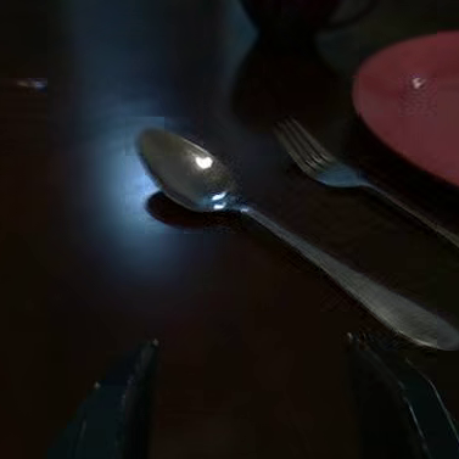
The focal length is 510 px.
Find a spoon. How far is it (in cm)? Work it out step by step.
Pixel: (194, 179)
Endpoints: (137, 141), (451, 349)
Size in the image = sqrt((451 - 137)**2 + (349 - 141)**2) = 377 px
True size ~ 18.6 cm
Distance from the camera = focal length * true size / size in the image = 510 * 18.6 / 377 = 25.2 cm
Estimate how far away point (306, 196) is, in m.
0.271
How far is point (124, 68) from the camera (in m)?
0.406
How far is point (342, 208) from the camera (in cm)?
26.3
